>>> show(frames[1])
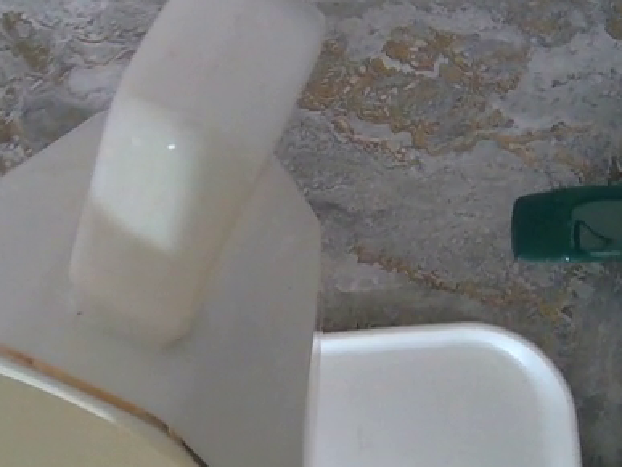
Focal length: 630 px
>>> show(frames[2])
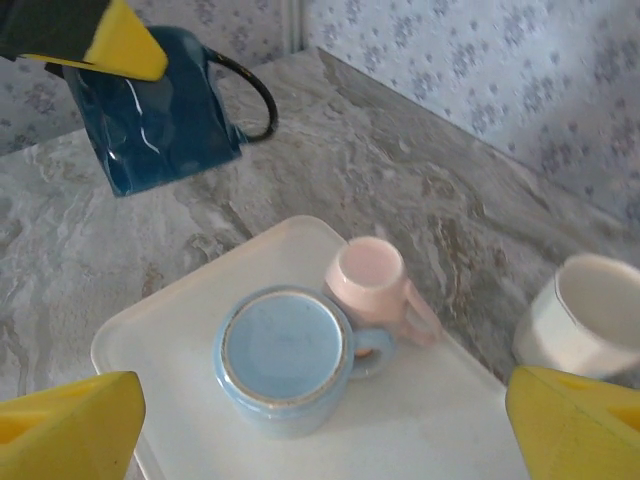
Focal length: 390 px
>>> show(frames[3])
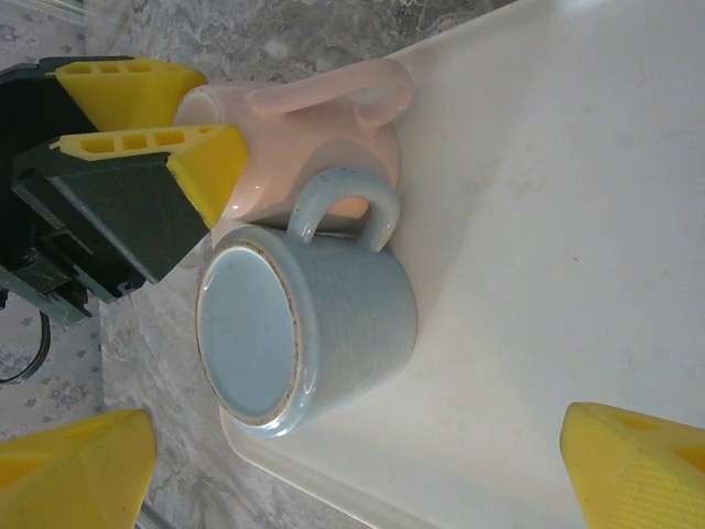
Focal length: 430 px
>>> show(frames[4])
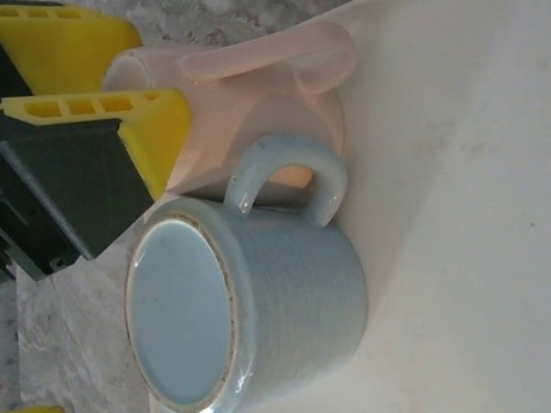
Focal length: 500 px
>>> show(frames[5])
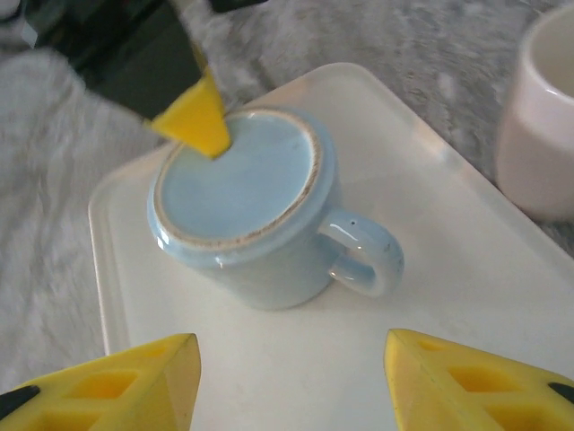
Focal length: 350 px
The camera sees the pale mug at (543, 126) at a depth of 0.158 metres.
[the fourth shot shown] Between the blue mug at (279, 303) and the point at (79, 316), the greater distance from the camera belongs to the point at (79, 316).
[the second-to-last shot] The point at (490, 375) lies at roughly 0.200 metres from the camera.
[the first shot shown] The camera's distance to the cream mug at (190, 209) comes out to 0.065 metres.
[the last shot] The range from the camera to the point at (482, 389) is 0.072 metres.
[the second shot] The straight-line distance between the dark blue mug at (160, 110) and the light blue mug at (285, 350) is 0.176 metres.
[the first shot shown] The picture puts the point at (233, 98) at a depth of 0.066 metres.
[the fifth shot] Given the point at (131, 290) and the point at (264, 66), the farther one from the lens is the point at (264, 66).
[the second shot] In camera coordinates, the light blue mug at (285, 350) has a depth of 0.279 metres.
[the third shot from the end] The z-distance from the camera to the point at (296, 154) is 0.203 metres.
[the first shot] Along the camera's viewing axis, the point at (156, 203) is 0.065 metres out.
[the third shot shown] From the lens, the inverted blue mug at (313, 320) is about 0.180 metres away.
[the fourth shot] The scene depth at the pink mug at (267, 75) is 0.231 metres.
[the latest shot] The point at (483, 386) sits 0.072 metres from the camera.
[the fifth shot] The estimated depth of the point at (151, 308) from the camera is 0.246 metres.
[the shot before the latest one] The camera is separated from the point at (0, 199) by 0.170 metres.
